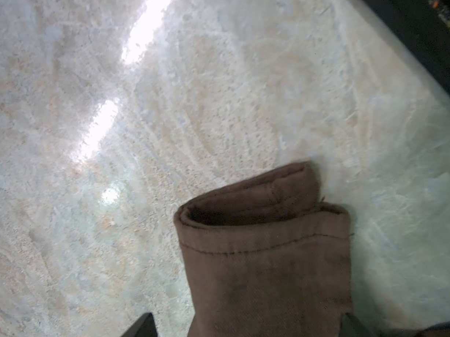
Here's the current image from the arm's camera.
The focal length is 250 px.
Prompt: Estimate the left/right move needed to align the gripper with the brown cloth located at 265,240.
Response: My estimate is 0.4 inches right.

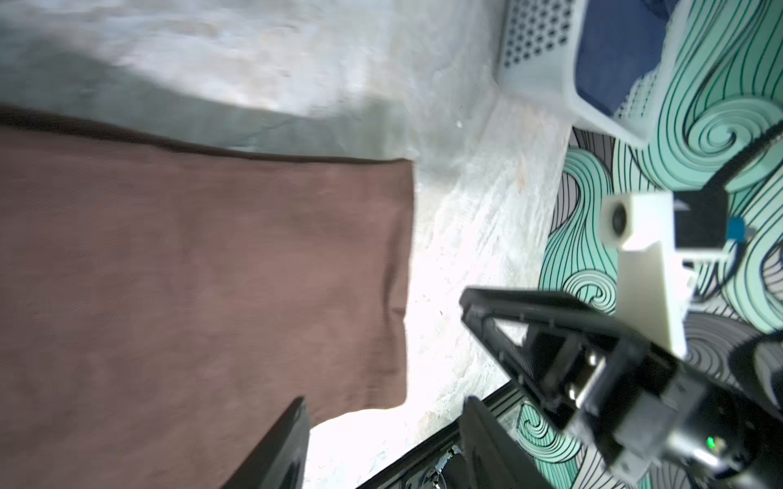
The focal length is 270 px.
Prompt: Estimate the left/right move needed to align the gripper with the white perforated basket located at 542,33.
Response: My estimate is 6.4 inches right.

